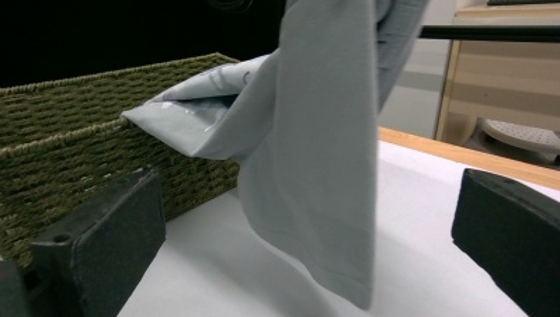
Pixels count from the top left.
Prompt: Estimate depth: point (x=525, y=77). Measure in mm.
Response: 1117 millimetres.

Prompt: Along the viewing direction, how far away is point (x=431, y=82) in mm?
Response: 1319 millimetres.

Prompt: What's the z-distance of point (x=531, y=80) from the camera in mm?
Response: 1108 millimetres.

